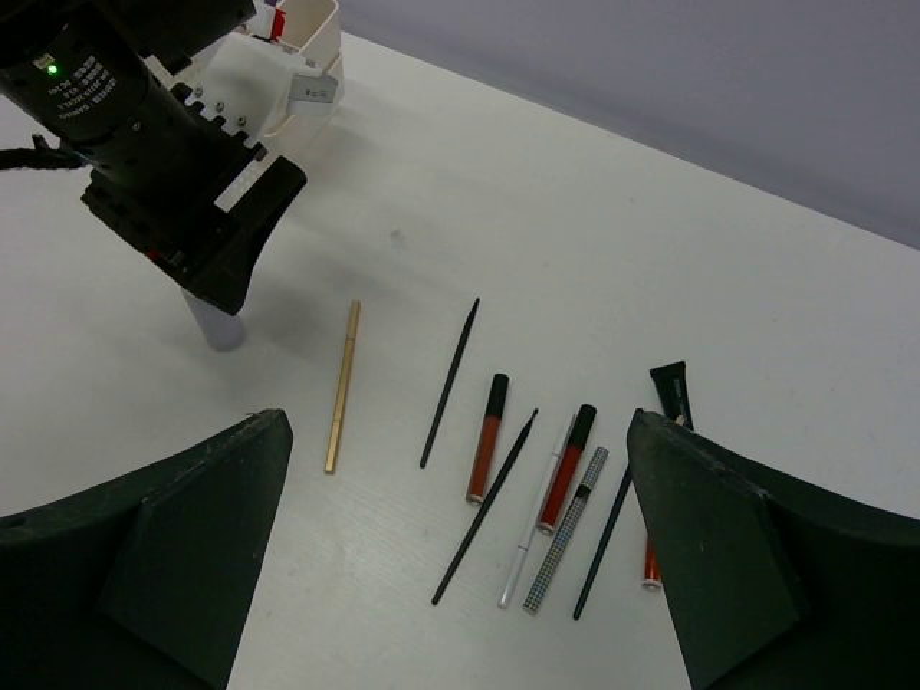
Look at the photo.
**How far must the fingertips go to be at the gold pencil located at <355, 305> in centimetres?**
34.9 cm

**How far must the fingertips go to be at the checkered pencil located at <538, 590> in centimetres?**
26.7 cm

